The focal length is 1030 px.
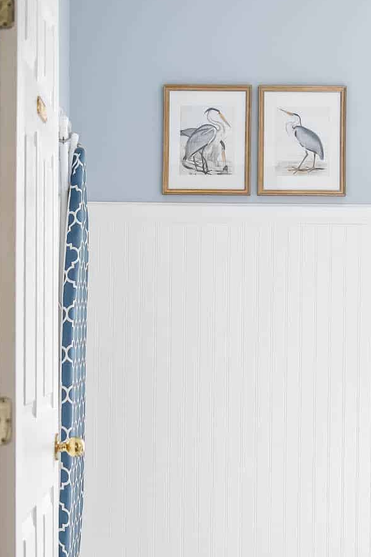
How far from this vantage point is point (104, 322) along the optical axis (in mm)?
3750

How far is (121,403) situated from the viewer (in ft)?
12.2

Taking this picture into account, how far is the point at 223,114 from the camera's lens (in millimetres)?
3819

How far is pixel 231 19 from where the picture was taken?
12.7ft

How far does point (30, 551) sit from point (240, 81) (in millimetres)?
2211

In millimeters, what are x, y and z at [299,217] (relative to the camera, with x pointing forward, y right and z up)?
(3794, 407, 215)

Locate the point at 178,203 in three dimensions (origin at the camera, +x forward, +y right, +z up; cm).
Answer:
(377, -3, 26)

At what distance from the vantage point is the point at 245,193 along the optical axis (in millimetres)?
3804

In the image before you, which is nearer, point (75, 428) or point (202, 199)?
point (75, 428)

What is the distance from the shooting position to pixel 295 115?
12.6ft

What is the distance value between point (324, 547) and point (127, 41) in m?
1.96

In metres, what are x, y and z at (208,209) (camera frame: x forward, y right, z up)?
(3.78, 0.08, 0.24)

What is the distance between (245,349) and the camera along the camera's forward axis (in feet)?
12.4

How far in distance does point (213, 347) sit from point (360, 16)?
1.30 metres

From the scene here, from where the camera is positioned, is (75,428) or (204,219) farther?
(204,219)

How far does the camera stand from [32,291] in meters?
2.19

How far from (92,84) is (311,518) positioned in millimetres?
1763

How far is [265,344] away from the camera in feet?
12.4

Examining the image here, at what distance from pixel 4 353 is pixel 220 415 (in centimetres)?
190

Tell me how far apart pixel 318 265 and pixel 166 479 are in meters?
0.95
